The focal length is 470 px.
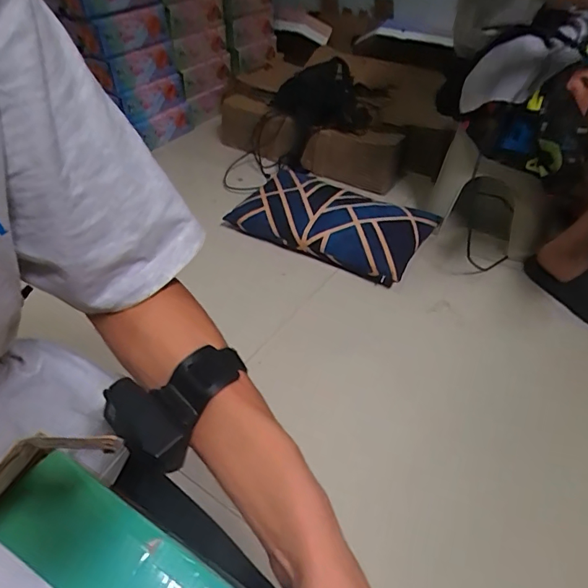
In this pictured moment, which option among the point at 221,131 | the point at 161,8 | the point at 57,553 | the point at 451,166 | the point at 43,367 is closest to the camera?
the point at 57,553

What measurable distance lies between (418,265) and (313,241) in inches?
10.08

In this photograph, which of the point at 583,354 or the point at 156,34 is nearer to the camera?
the point at 583,354

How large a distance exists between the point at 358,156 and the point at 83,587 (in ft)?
3.849

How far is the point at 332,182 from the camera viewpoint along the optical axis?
131.5cm

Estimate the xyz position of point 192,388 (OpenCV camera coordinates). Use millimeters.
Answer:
(-71, 67, 331)

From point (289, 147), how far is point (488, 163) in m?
0.574

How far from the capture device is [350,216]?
1068 millimetres

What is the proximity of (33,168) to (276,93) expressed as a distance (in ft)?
4.452

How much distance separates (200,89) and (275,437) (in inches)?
59.62

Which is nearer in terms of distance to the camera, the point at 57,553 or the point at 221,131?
the point at 57,553

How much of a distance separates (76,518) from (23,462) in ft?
0.152

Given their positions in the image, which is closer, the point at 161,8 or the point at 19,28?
the point at 19,28

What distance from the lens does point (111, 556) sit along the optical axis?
0.265m

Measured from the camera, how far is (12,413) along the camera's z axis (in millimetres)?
359

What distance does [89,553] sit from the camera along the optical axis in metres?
0.263

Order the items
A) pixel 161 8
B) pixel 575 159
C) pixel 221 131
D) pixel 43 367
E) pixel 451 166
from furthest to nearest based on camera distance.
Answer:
pixel 221 131
pixel 161 8
pixel 451 166
pixel 575 159
pixel 43 367

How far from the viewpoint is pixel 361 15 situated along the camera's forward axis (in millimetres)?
1671

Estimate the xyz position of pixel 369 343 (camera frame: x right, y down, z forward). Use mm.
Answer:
(169, 111, 1055)

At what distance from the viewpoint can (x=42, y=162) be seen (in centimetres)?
25.5

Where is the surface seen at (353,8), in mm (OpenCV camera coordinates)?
(218, -1040, 1712)

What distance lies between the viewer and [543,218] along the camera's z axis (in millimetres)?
1323

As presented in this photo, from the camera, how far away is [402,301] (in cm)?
105.0
